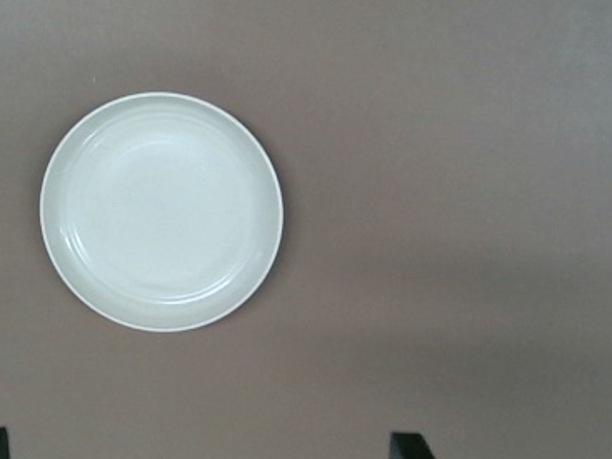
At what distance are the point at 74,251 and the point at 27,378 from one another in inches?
5.24

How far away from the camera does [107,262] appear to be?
1.782ft

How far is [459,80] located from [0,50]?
0.378m

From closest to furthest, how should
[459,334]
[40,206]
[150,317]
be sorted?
[40,206], [150,317], [459,334]

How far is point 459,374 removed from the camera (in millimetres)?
594

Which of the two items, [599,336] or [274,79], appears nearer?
[274,79]

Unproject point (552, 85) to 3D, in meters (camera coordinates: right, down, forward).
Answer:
(0.201, -0.118, 0.545)

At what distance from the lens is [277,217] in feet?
1.729

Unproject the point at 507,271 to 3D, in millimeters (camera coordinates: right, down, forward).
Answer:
(173, 36, 577)

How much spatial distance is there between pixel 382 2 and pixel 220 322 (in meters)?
0.302

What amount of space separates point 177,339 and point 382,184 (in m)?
0.225

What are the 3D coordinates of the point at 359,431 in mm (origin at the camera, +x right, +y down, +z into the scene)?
(47, 183, 599)

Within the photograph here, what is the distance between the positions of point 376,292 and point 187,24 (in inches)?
10.92

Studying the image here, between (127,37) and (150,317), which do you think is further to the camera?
(150,317)

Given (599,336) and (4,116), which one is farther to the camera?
(599,336)

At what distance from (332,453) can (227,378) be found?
0.121 meters

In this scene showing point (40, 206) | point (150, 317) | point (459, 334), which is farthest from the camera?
point (459, 334)

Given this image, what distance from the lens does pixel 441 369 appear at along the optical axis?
59.1 cm

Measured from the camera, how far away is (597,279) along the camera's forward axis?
1.916 ft

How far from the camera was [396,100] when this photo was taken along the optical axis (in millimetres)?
539

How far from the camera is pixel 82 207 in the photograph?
1.740ft

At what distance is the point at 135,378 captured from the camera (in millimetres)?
574

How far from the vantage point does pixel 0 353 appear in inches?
22.07
